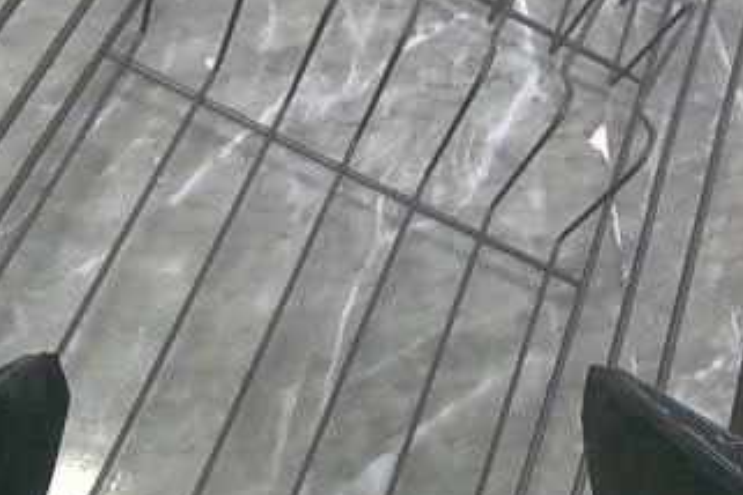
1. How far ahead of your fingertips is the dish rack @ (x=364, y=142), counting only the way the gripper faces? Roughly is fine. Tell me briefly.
The gripper's remaining advance to be level with the dish rack @ (x=364, y=142) is 21 cm.
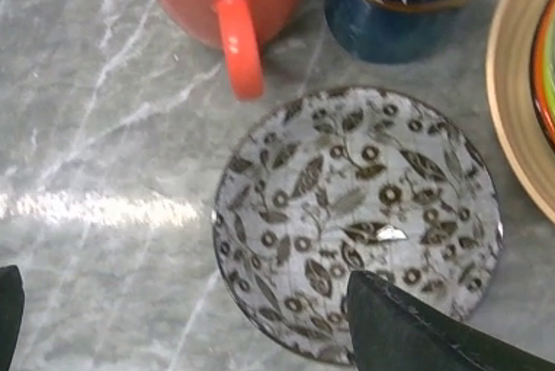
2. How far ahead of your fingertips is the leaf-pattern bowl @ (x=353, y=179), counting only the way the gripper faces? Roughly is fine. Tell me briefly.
The gripper's remaining advance to be level with the leaf-pattern bowl @ (x=353, y=179) is 11 cm.
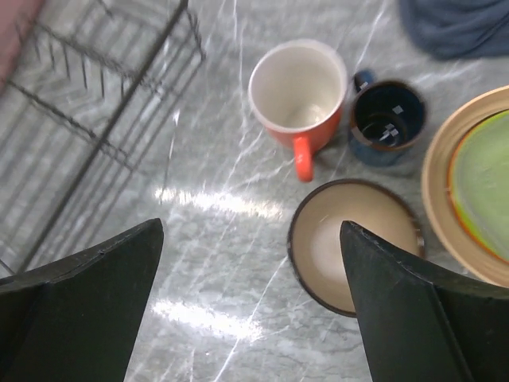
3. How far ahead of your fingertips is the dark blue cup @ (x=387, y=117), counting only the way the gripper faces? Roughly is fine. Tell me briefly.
The gripper's remaining advance to be level with the dark blue cup @ (x=387, y=117) is 17 cm.
